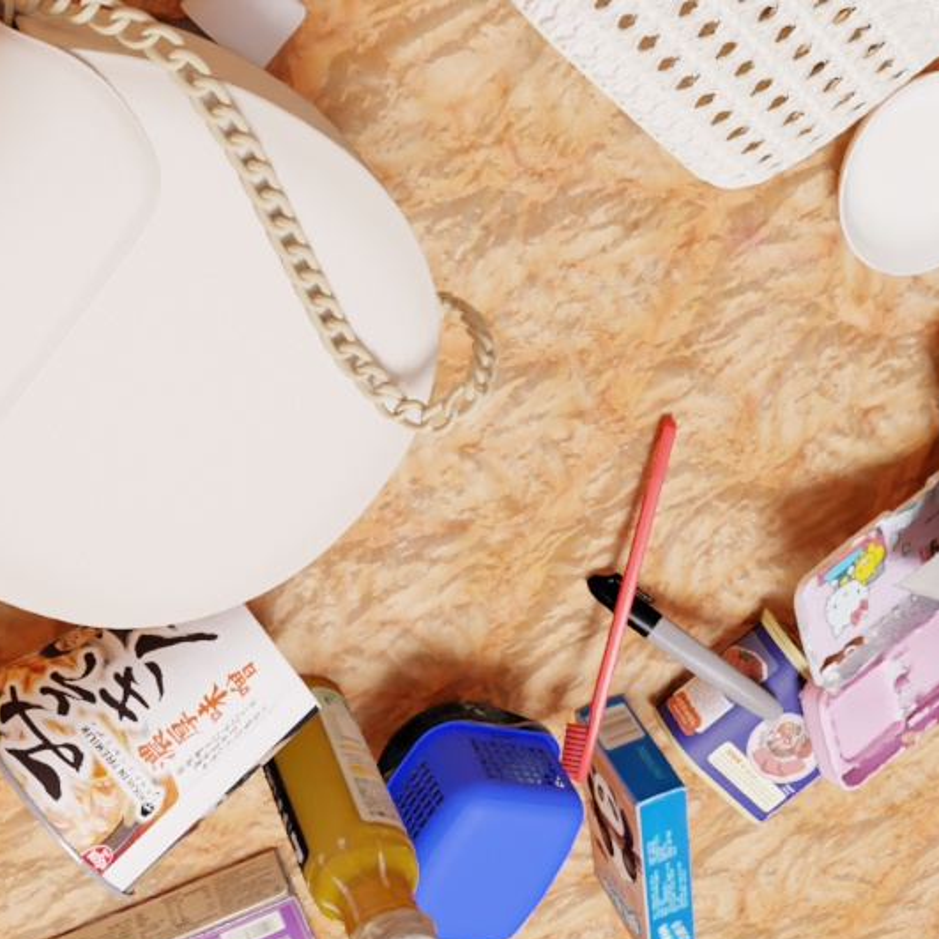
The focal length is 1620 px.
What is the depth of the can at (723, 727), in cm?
98.1
